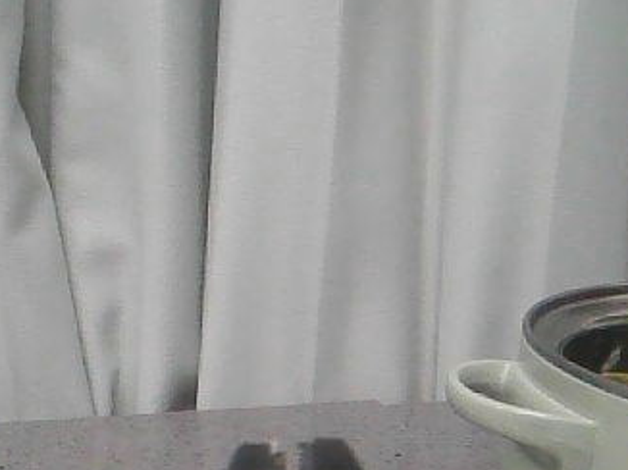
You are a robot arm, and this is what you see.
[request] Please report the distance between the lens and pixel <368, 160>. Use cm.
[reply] Somewhere near 68.6 centimetres.
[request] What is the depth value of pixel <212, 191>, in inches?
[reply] Roughly 26.3 inches.
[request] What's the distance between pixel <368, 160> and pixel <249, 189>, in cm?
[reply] They're about 9.0 centimetres apart.
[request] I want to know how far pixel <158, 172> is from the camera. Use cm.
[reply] Around 64.9 centimetres.
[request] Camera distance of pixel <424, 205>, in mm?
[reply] Roughly 720 millimetres from the viewpoint.
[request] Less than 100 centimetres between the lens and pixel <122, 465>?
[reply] Yes.
